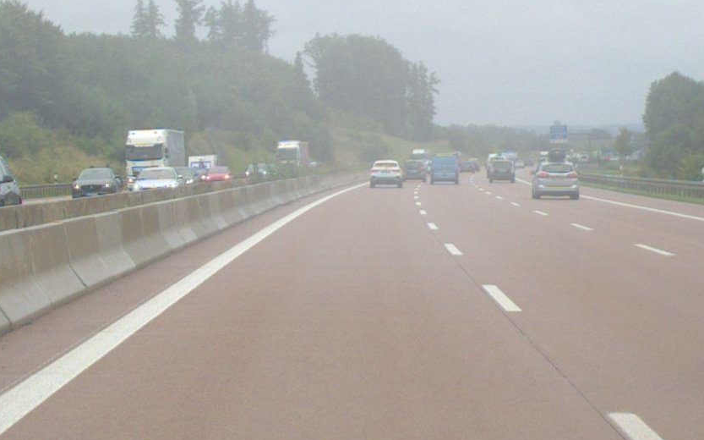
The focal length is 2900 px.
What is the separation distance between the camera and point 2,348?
22.6 metres

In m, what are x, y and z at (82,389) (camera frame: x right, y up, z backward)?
(-1.73, -1.08, -18.60)

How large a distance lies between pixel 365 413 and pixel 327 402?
2.89ft

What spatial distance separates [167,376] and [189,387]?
92cm

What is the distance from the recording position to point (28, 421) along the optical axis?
16.4 meters

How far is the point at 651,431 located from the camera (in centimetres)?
1608

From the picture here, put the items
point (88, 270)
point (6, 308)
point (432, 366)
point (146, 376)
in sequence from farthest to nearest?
point (88, 270) > point (6, 308) > point (432, 366) > point (146, 376)

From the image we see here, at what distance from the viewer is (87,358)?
21446mm

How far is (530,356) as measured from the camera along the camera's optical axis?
21992mm

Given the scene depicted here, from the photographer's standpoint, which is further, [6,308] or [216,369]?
[6,308]

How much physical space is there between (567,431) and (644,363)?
5.34 m

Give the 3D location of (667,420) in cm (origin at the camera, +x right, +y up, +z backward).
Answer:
(183, -115, -1677)

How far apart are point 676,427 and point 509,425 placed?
942mm

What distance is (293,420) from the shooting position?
656 inches

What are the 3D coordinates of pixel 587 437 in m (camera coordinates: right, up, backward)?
(1.29, -1.18, -15.88)

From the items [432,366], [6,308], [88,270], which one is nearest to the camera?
[432,366]

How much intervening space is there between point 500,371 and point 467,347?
108 inches

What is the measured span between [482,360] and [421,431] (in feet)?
17.6

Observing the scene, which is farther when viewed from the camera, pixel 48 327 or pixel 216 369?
pixel 48 327

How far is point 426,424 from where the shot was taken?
16.6 metres

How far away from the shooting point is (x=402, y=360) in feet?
70.6

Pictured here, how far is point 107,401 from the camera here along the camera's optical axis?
1779 centimetres
